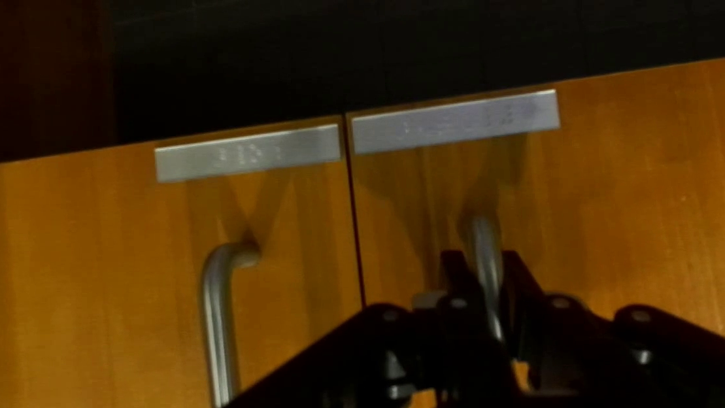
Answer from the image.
Prompt: Using the usual image convention with the origin at the top-left corner, which has a greater row index: the dark backsplash or the tubular metal cabinet handle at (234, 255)?
Response: the tubular metal cabinet handle

Prompt: If the two objects were slid sideways until they lined up along the camera's line of sight, which would be blocked from view, the tubular metal cabinet handle or the dark backsplash?
Response: the dark backsplash

Prompt: If a fog effect that thickens with distance were added to this image, which of the tubular metal cabinet handle or the dark backsplash would look more washed out?
Response: the dark backsplash

